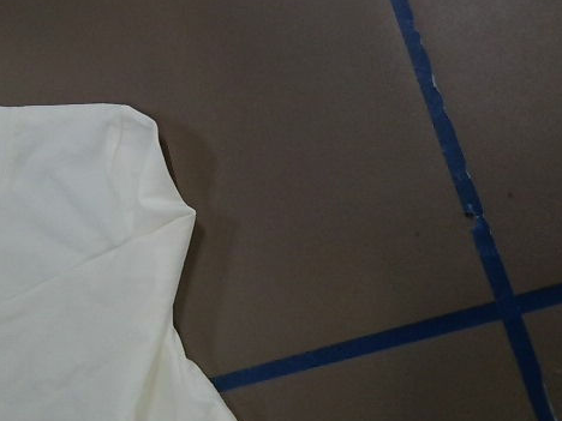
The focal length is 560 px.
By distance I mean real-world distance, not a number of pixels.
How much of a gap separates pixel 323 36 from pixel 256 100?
0.200 feet

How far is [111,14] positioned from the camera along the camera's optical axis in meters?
0.427

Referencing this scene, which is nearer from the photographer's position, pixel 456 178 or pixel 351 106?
pixel 456 178

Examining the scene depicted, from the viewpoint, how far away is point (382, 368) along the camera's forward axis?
318mm

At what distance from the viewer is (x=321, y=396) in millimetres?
328

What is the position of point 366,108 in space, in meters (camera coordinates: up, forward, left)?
(0.064, 0.343, -0.053)

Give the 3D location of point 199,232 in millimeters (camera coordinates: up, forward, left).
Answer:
(-14, 372, 54)

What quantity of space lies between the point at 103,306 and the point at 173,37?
0.647ft

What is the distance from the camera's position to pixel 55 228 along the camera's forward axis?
0.412 meters

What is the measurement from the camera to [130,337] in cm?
36.3

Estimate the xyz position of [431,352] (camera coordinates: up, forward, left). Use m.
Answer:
(-0.078, 0.310, -0.083)

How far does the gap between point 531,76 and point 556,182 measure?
0.063m

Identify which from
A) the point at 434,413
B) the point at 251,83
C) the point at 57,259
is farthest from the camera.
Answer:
the point at 57,259

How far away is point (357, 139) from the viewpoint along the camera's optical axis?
342 mm

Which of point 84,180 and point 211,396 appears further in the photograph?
point 84,180

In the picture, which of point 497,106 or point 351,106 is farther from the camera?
point 351,106

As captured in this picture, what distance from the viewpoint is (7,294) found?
41.9cm

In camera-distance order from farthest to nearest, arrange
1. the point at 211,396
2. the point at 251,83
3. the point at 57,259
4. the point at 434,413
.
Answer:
the point at 57,259 > the point at 251,83 > the point at 211,396 > the point at 434,413

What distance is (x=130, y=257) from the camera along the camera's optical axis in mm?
376

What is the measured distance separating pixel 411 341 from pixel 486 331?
0.041 m

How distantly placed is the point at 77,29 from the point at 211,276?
0.233 meters

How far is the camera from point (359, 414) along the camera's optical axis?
31.9 cm

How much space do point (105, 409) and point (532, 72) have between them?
0.333 metres
